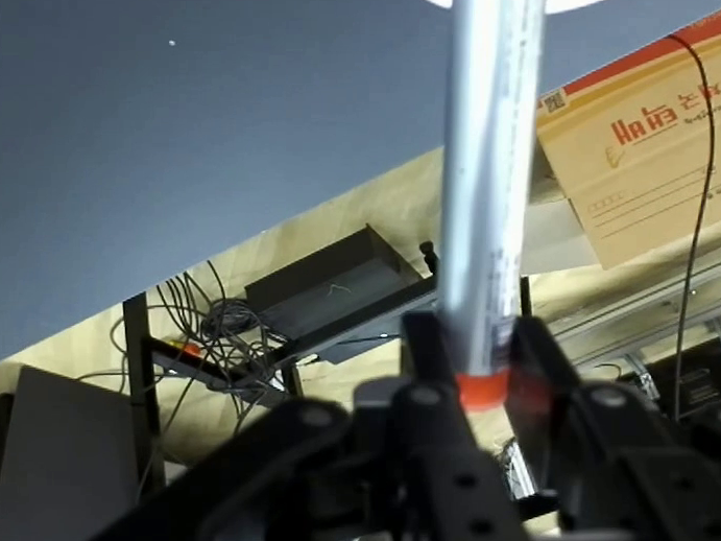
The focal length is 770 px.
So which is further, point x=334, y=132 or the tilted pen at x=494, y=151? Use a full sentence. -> Measured from the camera, the farther of point x=334, y=132 and the tilted pen at x=494, y=151 is point x=334, y=132.
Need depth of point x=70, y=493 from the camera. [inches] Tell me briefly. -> Point x=70, y=493 has a depth from the camera of 76.5 inches.
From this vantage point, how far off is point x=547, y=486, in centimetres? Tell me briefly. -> The z-distance from the camera to point x=547, y=486 is 14.4 centimetres.
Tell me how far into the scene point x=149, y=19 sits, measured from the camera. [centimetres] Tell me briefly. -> The depth of point x=149, y=19 is 26.7 centimetres.
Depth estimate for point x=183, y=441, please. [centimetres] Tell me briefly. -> The camera is separated from point x=183, y=441 by 249.9 centimetres.
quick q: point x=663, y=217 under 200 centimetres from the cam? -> Yes.
